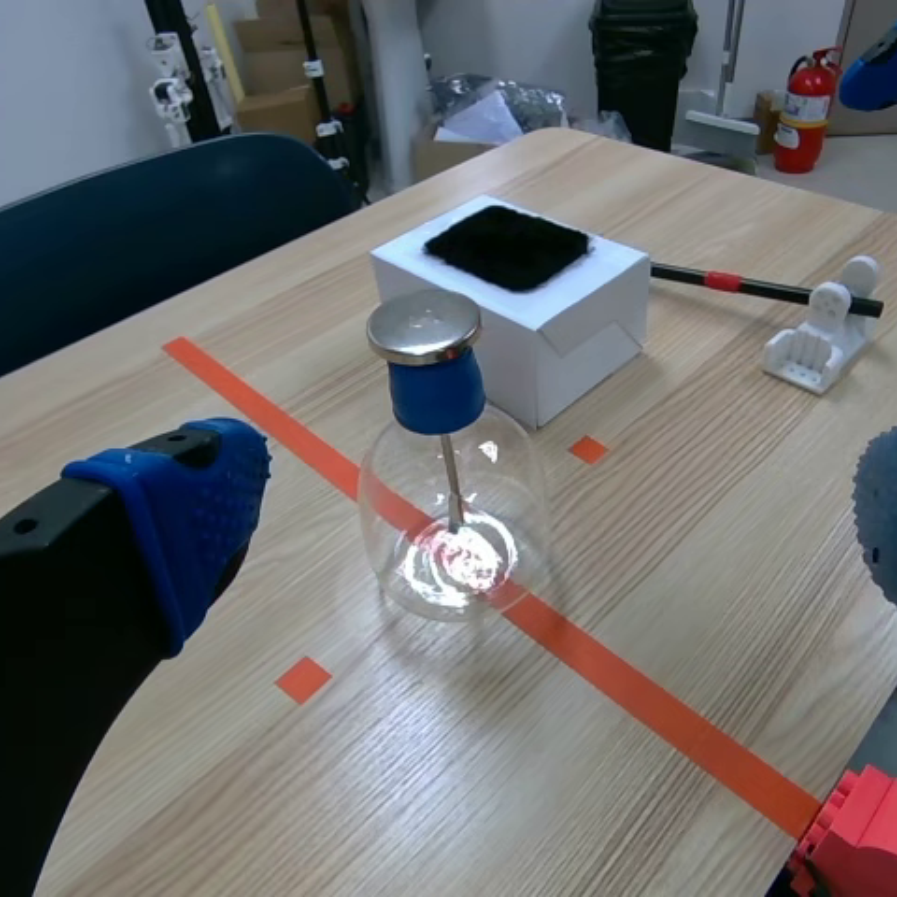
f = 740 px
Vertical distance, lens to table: 31 cm
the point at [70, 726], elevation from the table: 24 cm
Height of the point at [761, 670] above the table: 0 cm
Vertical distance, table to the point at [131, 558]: 25 cm
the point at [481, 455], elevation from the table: 9 cm
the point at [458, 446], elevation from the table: 10 cm
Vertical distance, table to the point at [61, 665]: 25 cm
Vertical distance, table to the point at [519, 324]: 8 cm
